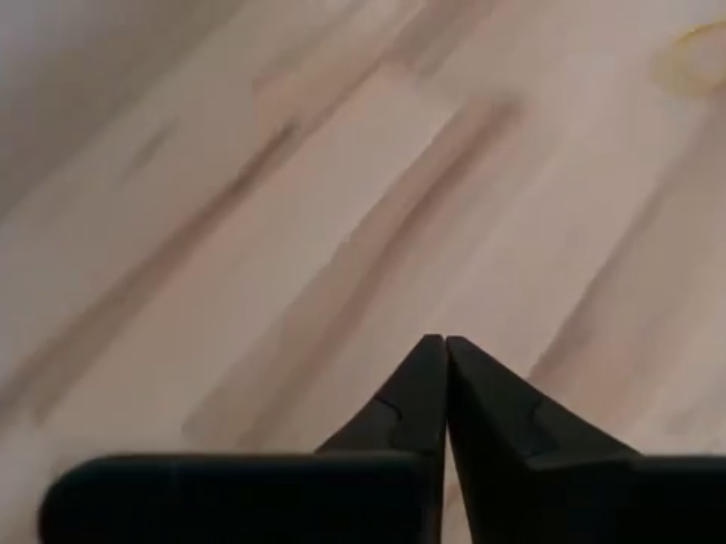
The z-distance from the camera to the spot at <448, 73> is 228 mm.
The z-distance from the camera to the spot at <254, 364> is 193 mm.
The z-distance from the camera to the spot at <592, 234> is 207 mm.
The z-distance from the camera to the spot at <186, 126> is 221 mm.
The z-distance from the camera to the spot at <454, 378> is 86 mm.
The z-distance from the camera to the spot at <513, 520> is 61 mm.
